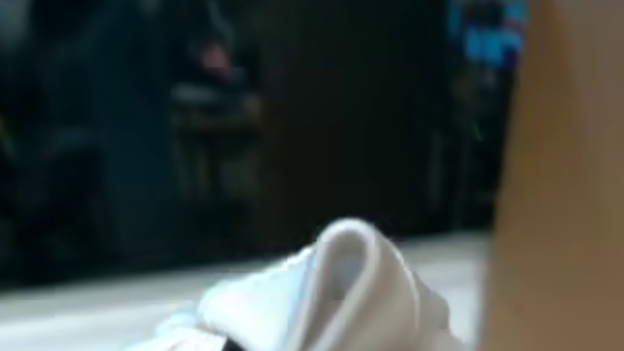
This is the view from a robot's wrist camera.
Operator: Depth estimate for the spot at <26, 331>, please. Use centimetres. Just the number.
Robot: 51.8
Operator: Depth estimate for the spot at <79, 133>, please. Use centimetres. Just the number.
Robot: 53.2
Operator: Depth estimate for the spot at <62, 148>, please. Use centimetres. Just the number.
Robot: 53.1
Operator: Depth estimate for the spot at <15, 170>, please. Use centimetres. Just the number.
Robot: 52.1
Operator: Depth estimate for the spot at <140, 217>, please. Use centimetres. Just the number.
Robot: 57.3
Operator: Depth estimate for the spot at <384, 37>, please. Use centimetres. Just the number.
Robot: 60.6
